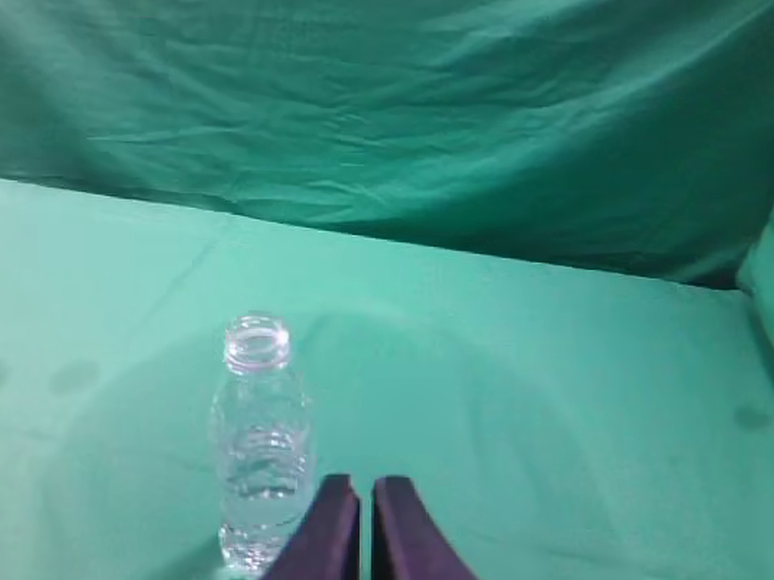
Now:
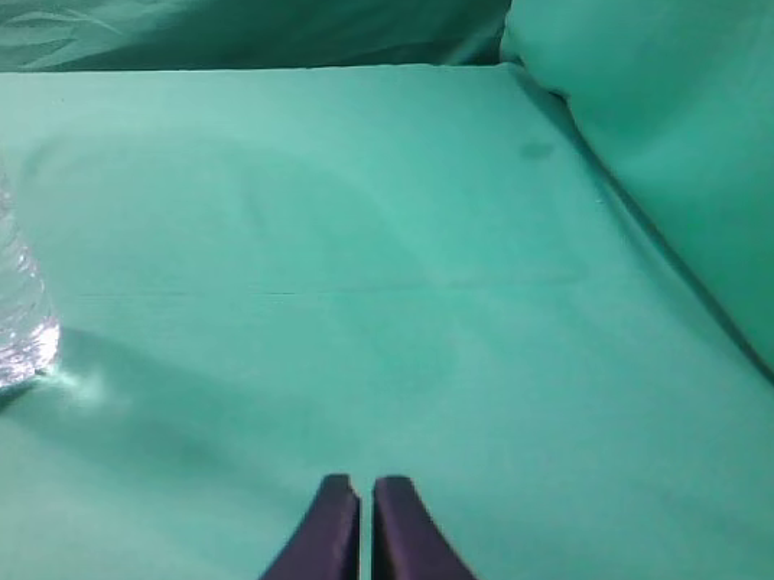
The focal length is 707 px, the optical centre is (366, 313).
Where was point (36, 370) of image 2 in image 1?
hidden
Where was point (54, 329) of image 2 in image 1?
hidden
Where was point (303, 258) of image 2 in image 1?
[513, 502]
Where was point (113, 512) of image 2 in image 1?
out of view
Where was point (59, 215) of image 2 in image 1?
[324, 402]
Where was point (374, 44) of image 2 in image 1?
[611, 246]
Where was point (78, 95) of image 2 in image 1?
[348, 264]
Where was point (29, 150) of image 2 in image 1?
[307, 322]
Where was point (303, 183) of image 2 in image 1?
[523, 411]
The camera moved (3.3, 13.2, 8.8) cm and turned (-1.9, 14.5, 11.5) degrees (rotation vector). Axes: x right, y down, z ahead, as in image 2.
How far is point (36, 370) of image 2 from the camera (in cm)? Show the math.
Match in image 1: hidden, so can't triangulate
Depth ~ 33.4 cm
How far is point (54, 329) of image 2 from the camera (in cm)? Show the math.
Match in image 1: hidden, so can't triangulate
Depth ~ 35.0 cm
